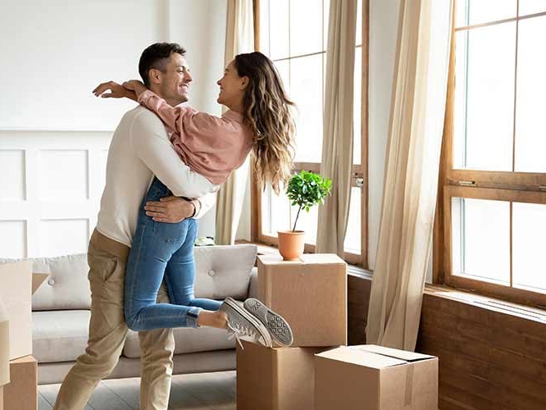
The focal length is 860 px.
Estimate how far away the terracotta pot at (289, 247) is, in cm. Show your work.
Edge pixels: (291, 230), (291, 261)
Physical size ~ 14.3 cm
Size in the image = 261 - 230 = 31 px
Depth = focal length * physical size / size in the image = 860 * 14.3 / 31 = 396.7 cm
